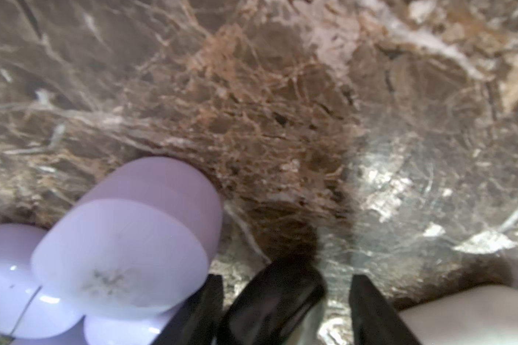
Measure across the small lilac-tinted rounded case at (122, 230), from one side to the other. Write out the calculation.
Real size ≈ 3.7 cm
Edge pixels: (86, 193), (188, 296)
Size in pixels = sqrt((188 - 86)^2 + (296 - 193)^2) = 145 px
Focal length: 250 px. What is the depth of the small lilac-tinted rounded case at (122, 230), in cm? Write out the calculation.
Distance = focal length * real size / size in pixels = 250 * 3.7 / 145 = 6.4 cm
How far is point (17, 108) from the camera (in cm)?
7.4
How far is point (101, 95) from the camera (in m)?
0.07
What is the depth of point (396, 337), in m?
0.07
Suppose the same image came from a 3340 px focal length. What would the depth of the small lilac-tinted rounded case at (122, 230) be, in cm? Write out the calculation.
Distance = focal length * real size / size in pixels = 3340 * 3.7 / 145 = 85.2 cm
